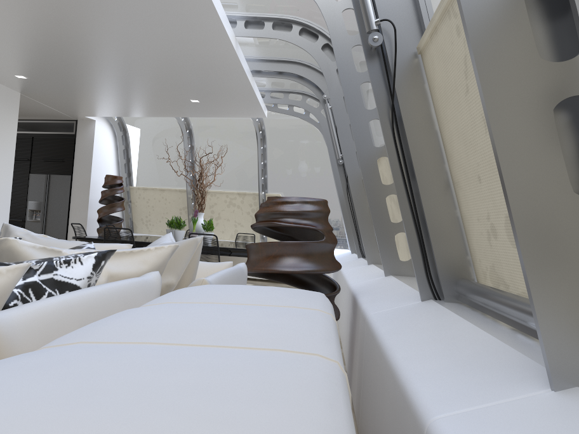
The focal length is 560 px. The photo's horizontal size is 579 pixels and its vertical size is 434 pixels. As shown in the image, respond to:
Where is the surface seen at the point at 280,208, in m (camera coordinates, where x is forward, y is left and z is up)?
(3.47, 0.06, 0.05)

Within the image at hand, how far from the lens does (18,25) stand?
18.6 feet

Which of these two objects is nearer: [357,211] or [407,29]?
[407,29]

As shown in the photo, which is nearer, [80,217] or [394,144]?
[394,144]

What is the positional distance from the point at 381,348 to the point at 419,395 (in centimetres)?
68

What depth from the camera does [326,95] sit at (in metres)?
7.29

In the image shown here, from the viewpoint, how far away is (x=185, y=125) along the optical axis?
1121cm

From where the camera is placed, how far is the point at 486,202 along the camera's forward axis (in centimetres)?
216

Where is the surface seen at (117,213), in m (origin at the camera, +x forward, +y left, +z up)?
(11.83, 3.60, 0.07)

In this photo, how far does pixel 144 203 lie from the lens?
1199 cm

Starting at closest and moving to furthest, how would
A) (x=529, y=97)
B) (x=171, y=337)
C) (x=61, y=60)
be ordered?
(x=171, y=337) < (x=529, y=97) < (x=61, y=60)

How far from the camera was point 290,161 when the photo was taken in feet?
35.6

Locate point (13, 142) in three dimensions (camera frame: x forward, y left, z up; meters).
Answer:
(8.84, 4.33, 1.17)

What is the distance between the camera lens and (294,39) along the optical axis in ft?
19.3

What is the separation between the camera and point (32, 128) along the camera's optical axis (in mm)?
12591

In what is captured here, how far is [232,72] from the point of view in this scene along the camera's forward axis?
688 cm

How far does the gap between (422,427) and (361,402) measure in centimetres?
153

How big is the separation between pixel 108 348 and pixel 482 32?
983 mm

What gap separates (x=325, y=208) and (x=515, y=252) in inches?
66.8

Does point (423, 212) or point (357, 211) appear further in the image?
point (357, 211)

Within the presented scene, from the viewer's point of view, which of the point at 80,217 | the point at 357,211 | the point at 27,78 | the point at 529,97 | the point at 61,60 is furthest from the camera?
the point at 80,217

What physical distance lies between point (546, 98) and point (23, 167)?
38.8 feet

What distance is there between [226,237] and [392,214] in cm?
700
